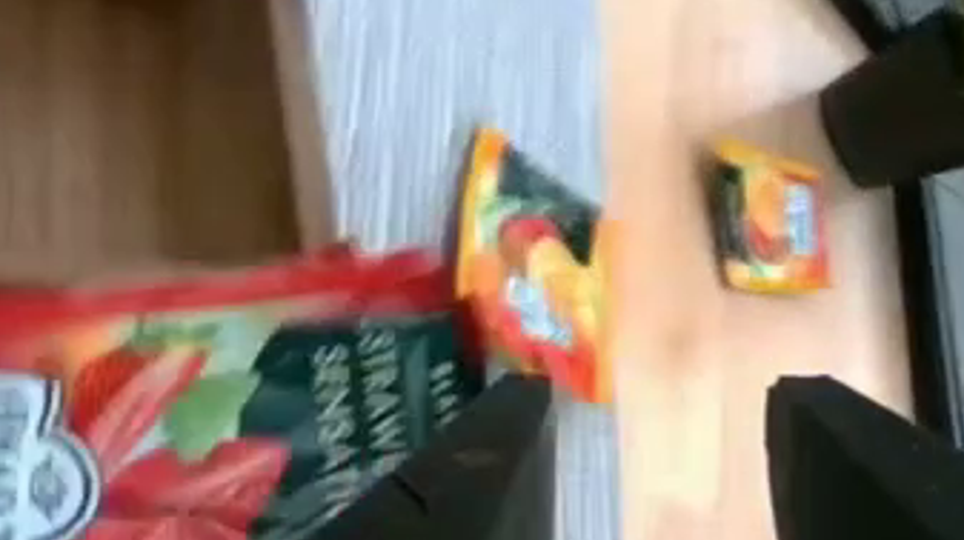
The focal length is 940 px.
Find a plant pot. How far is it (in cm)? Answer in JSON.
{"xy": [905, 127], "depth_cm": 47.0}
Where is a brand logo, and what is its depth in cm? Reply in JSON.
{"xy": [15, 472], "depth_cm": 11.2}
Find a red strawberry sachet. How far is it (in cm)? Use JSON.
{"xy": [150, 427], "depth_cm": 12.0}
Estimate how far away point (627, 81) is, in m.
0.364
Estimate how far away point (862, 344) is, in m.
0.448
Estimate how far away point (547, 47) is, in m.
0.330
